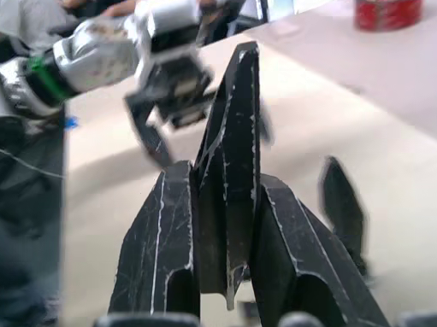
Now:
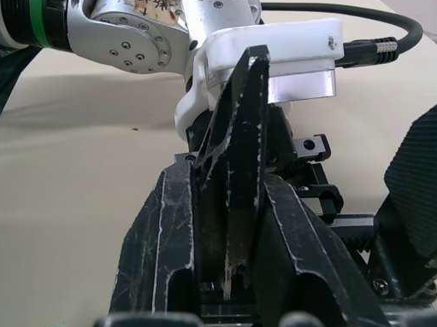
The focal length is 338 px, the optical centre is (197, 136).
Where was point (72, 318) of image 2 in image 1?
out of view
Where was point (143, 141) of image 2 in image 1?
hidden
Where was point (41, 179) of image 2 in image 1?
hidden
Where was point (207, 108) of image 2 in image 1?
hidden
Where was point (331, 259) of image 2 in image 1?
on the gripper
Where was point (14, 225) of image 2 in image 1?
hidden
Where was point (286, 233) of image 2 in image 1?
on the gripper
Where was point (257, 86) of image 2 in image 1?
on the gripper
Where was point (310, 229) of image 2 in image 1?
on the gripper
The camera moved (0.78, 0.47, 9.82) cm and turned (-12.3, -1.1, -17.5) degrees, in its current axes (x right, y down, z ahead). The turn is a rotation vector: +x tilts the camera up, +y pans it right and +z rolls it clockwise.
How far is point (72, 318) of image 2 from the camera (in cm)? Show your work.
In image 1: out of view, so can't triangulate
Depth by eye: about 15.8 cm
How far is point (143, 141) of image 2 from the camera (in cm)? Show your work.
In image 1: hidden, so can't triangulate
Depth by eye: about 24.4 cm
